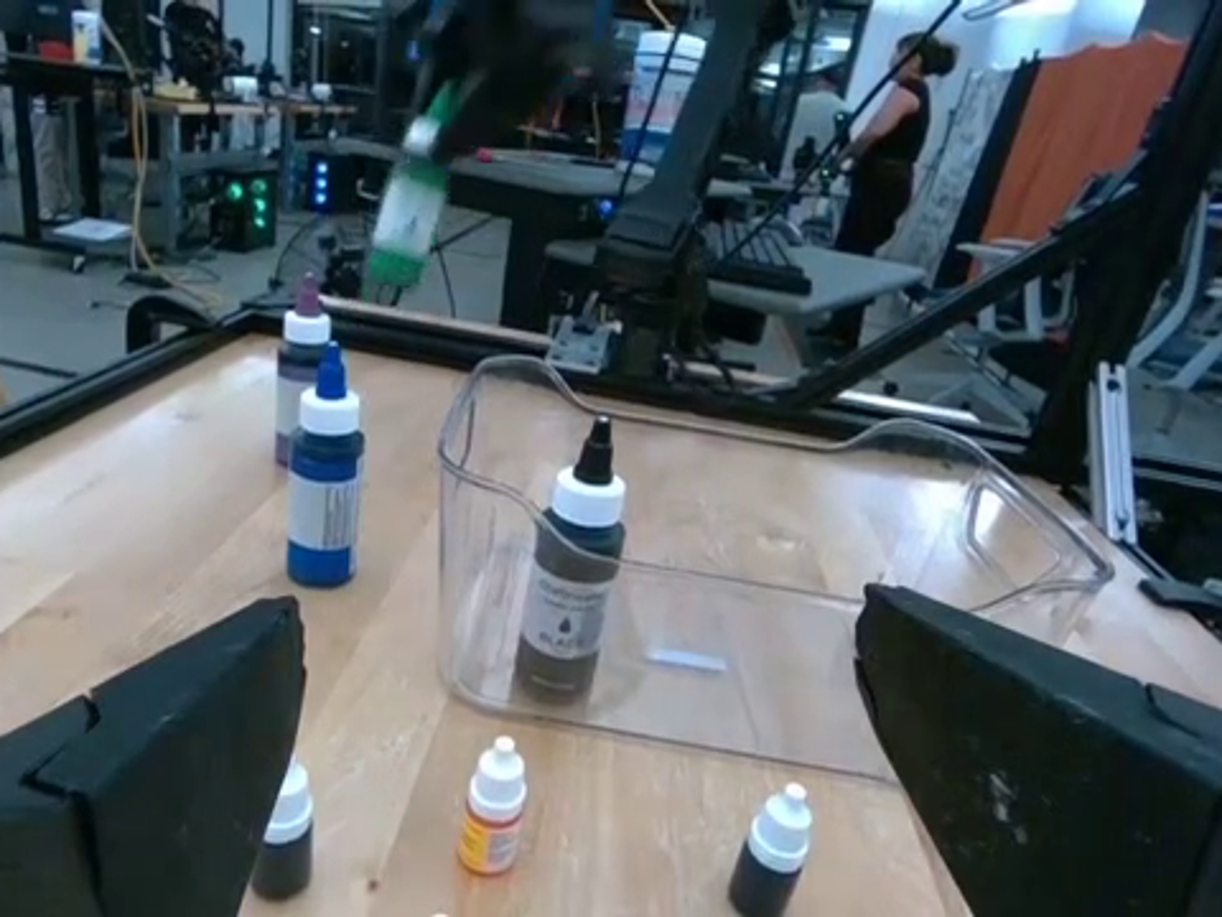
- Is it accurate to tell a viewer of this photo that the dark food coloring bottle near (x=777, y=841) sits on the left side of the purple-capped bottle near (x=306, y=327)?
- No.
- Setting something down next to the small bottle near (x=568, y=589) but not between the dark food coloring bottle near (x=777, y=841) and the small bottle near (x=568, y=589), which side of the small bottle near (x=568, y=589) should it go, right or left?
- Left.
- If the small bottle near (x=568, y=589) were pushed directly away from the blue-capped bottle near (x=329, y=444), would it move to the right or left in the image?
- Right.
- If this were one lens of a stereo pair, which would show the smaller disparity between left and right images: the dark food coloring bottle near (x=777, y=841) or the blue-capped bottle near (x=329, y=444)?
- The blue-capped bottle.
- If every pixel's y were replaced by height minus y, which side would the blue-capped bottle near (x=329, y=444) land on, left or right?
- Left.
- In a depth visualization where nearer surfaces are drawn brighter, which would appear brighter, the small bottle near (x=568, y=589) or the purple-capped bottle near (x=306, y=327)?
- The small bottle.
